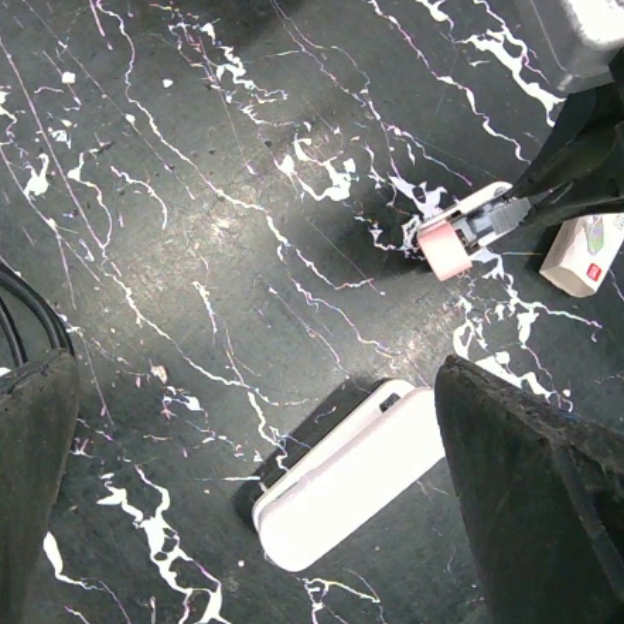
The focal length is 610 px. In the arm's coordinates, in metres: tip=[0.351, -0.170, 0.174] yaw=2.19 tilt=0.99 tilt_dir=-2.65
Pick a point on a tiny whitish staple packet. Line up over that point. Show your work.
Tiny whitish staple packet: pixel (590, 238)
Where the gripper would land: (197, 358)
Offset right in the picture ≈ 0.205 m
Offset up in the picture ≈ 0.065 m
Picture right, in the arm's axes = (cos(yaw), sin(yaw)) = (cos(2.19), sin(2.19)) = (-0.580, 0.814)
Picture up, in the arm's axes = (-sin(yaw), cos(yaw)) = (-0.814, -0.580)
Move = offset right × picture right + offset up × picture up = 0.205 × (-0.580, 0.814) + 0.065 × (-0.814, -0.580) = (-0.172, 0.129) m
Goal = tip + move = (0.351, -0.170) + (-0.172, 0.129) = (0.179, -0.041) m
Distance to move = √((-0.172)² + 0.129²) = 0.215 m
Already lined up (within 0.02 m)? 0.215 ≥ 0.02, so no
